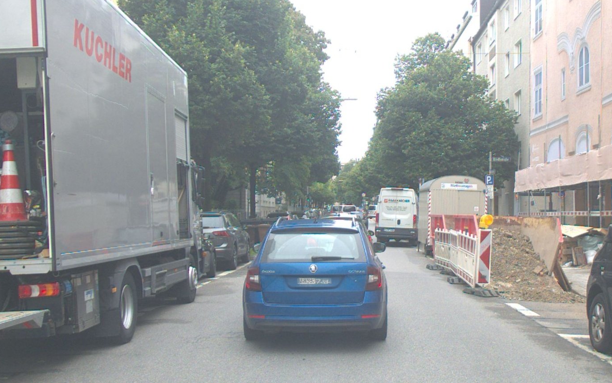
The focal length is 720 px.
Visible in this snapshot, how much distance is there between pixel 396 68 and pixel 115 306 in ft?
120

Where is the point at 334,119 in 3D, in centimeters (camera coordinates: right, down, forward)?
(149, -353, 3724)

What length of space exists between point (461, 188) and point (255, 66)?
8533 mm

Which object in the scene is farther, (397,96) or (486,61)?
(486,61)

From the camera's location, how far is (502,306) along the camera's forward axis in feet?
40.2

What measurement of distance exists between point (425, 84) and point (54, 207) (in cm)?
3457

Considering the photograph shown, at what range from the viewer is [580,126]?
84.4 ft

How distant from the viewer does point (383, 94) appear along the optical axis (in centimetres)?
4214

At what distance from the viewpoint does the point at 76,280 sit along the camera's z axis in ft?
24.4

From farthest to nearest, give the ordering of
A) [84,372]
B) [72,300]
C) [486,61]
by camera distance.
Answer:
[486,61] → [72,300] → [84,372]

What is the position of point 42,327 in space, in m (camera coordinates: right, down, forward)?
(-2.22, 1.10, 6.18)

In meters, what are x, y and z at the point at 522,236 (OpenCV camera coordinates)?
(5.36, 1.04, 17.52)

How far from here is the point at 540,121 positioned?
3125cm

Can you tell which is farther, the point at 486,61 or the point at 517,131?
the point at 486,61

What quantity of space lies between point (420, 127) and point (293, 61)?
49.8 ft

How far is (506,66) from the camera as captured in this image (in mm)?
44994

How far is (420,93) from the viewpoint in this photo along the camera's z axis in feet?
130

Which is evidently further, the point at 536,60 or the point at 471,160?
the point at 471,160

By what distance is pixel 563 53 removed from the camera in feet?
91.2

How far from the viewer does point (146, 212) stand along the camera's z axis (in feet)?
30.6

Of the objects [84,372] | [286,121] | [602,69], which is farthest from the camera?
[286,121]

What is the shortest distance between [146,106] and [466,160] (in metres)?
31.2

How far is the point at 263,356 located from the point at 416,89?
1294 inches
